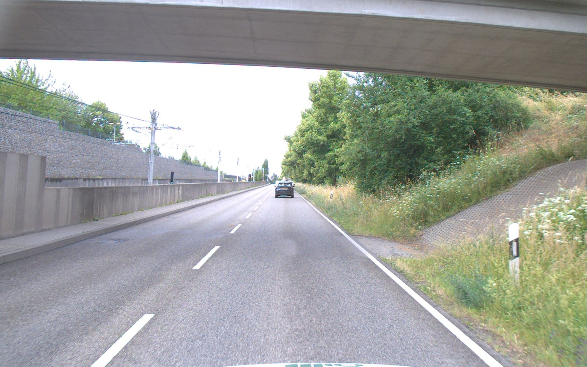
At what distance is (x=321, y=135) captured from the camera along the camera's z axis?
40083 millimetres

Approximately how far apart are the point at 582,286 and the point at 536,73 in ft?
33.3

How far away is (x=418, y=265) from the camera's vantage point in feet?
30.3

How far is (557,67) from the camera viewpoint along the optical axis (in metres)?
13.5

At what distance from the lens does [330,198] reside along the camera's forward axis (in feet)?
94.1

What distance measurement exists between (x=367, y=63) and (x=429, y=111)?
21.7ft

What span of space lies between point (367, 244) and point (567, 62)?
23.0ft

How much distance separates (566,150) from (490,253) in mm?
10112

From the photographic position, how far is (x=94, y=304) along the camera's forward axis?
6.09m

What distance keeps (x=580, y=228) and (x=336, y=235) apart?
7474 millimetres

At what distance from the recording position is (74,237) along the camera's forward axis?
38.6 feet

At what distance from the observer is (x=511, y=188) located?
14746 mm

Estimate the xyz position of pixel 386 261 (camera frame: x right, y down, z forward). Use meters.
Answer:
(1.75, 1.53, 9.83)

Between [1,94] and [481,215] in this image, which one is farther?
[1,94]

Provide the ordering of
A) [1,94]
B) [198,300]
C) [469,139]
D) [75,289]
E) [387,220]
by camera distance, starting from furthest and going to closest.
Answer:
[1,94]
[469,139]
[387,220]
[75,289]
[198,300]

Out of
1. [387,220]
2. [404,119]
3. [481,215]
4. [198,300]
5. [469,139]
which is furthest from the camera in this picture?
[469,139]

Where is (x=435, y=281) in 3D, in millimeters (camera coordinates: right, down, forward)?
(2129, 1485, 7638)

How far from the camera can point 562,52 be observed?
1236 centimetres

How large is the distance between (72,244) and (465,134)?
697 inches

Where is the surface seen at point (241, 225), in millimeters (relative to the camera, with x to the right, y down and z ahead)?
(-1974, 1482, 17147)

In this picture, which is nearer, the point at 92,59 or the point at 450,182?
the point at 92,59

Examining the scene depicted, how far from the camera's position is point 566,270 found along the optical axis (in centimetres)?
659
